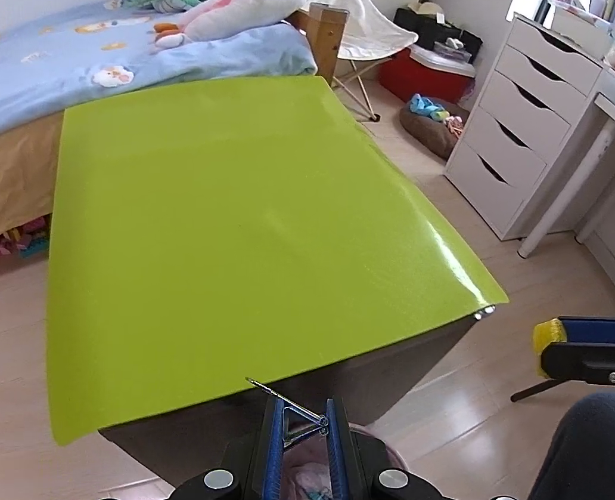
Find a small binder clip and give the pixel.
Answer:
(302, 411)

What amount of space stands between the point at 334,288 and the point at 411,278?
8.5 centimetres

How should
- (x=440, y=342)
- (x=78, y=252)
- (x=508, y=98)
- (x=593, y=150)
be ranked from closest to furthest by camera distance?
1. (x=78, y=252)
2. (x=440, y=342)
3. (x=593, y=150)
4. (x=508, y=98)

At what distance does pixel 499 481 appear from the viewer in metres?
0.57

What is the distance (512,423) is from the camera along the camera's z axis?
66.8 cm

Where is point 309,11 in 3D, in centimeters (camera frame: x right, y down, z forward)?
(0.5, -51.8, 66.8)

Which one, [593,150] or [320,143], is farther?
[593,150]

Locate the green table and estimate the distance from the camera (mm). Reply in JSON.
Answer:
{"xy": [211, 250], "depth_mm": 345}

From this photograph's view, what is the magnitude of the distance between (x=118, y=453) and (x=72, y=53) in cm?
96.0

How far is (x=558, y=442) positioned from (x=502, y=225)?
995 millimetres

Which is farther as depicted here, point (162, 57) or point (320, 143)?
point (162, 57)

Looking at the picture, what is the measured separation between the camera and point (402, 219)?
0.43 meters

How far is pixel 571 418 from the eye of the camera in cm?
23.7

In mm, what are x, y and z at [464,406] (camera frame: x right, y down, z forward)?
(341, 322, 682)

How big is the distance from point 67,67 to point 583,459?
1027 millimetres

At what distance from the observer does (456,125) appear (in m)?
1.44

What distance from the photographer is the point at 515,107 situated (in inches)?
36.87

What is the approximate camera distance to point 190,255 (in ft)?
1.10

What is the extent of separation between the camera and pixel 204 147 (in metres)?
0.47
